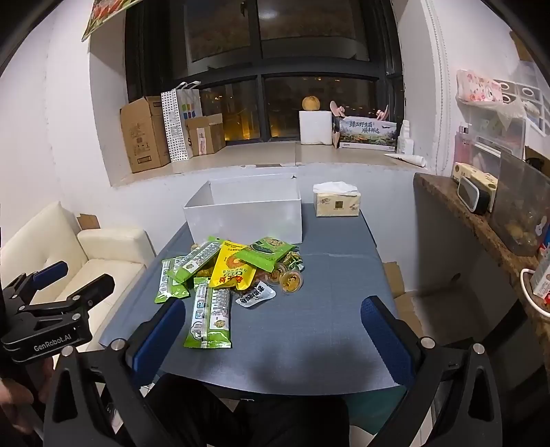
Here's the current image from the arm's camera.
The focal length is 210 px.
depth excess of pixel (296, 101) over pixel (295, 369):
76 cm
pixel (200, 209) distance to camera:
48 cm
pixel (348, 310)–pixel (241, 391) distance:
23 cm
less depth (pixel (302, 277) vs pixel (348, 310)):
pixel (348, 310)
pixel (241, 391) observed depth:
25 cm
